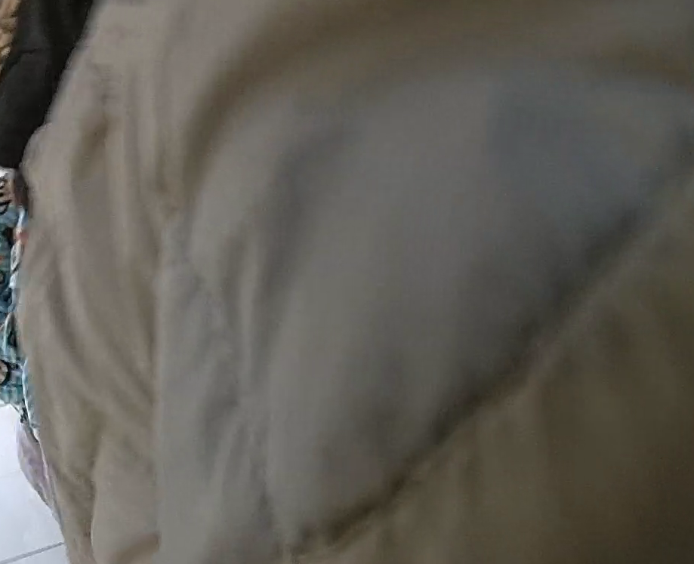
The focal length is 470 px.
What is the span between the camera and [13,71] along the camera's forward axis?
349 mm

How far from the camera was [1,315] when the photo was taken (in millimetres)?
571

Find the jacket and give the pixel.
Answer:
(507, 356)

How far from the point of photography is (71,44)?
1.047ft

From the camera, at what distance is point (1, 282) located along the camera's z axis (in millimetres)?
594

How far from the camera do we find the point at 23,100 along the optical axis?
34.0cm

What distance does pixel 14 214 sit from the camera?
59.5cm
